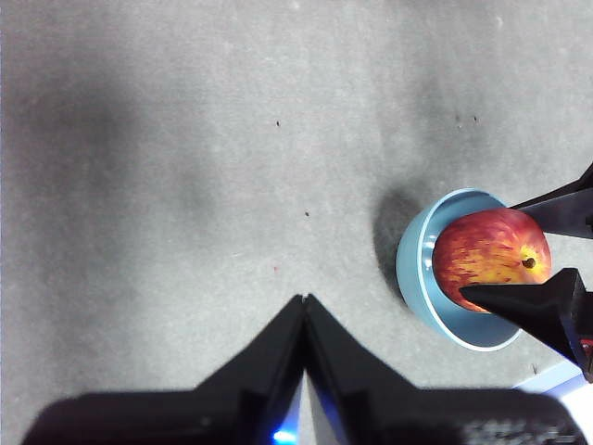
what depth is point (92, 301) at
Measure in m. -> 0.252 m
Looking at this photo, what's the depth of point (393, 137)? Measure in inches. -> 14.7 in
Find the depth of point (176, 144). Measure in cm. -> 28.9 cm
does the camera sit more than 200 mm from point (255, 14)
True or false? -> true
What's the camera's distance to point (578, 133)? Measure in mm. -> 495 mm
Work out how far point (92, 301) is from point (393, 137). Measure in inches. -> 10.6 in
